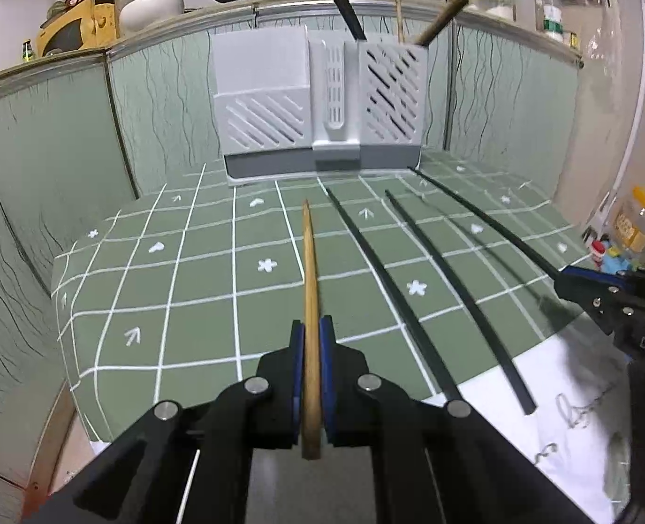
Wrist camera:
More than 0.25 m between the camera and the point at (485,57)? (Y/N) Y.
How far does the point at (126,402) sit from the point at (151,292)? 9.0 cm.
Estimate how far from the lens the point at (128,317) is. 16.5 cm.
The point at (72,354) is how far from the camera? 14.1 cm.
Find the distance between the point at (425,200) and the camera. 28.5 cm.
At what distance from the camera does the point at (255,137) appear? 29.0 cm.
